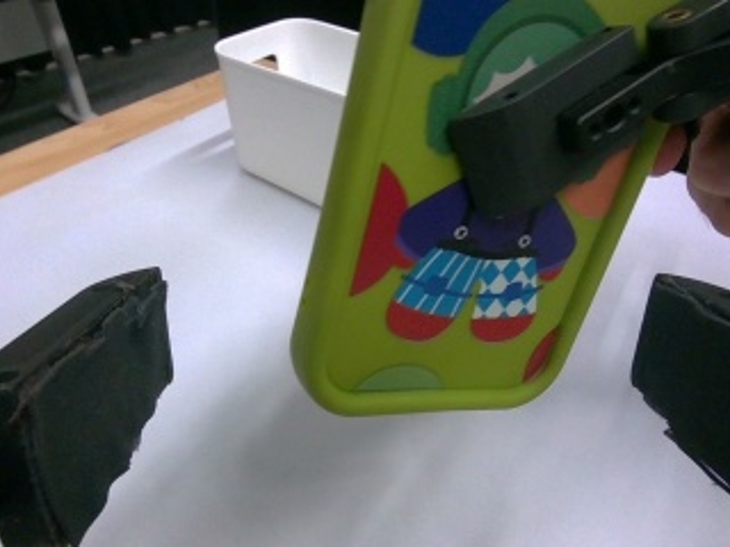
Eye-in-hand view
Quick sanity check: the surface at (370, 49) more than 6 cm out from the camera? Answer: yes
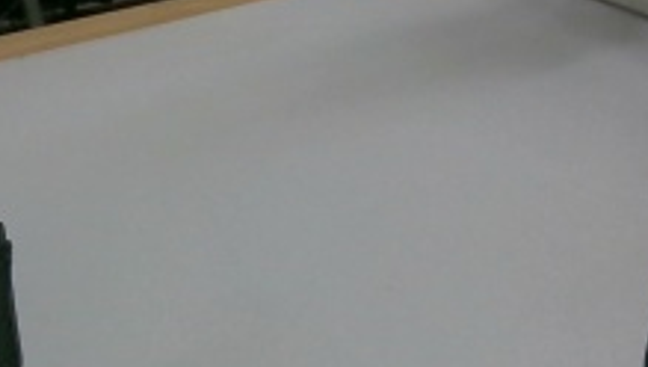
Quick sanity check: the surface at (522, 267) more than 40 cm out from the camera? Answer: no
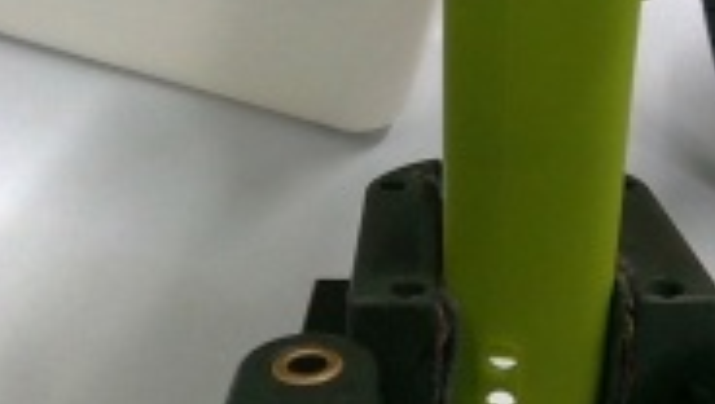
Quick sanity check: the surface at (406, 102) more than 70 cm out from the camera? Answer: no
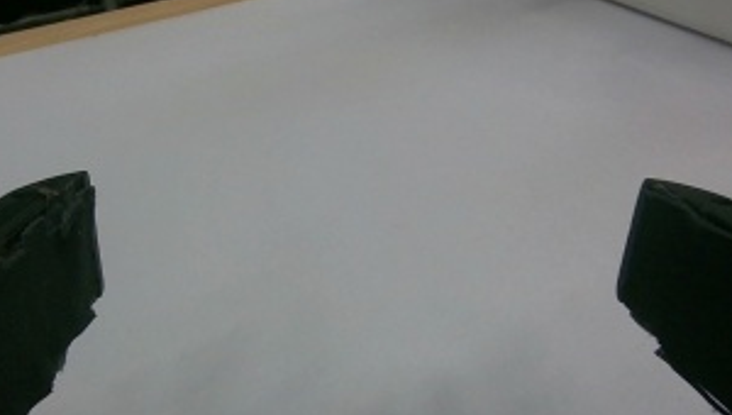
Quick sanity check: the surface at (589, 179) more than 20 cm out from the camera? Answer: yes
